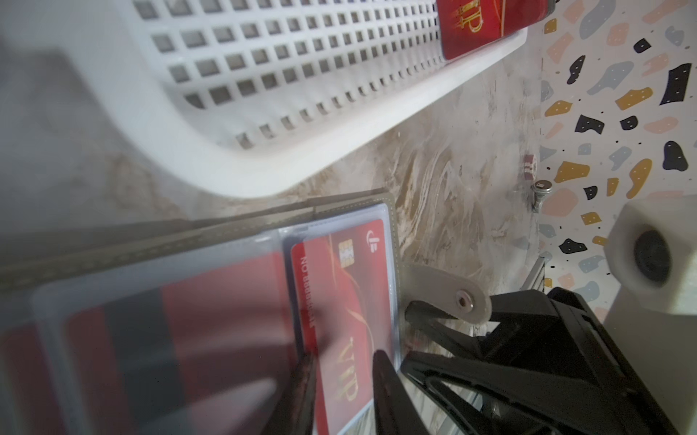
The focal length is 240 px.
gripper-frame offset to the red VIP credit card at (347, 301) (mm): right 1, then up 6, then forward 26
